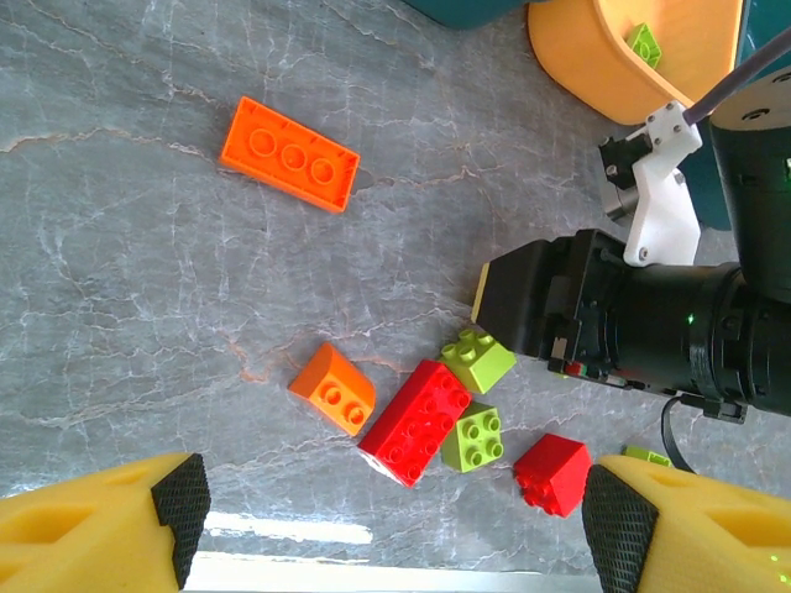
| Wrist camera up/down from the gripper axis toward the orange oblong brick at 267,147 | Up. |
| depth reading for the red lego at 408,435 | 25.8 centimeters. |
| the square green brick at 473,444 offset left or right of the gripper | 4.6 centimeters to the right. |
| axial distance tip to the orange oblong brick at 267,147 | 16.9 centimeters. |
| left or right from the gripper to the orange oblong brick at 267,147 | Left. |
| sideways alignment to the red lego at 408,435 | 0.7 centimeters to the right. |
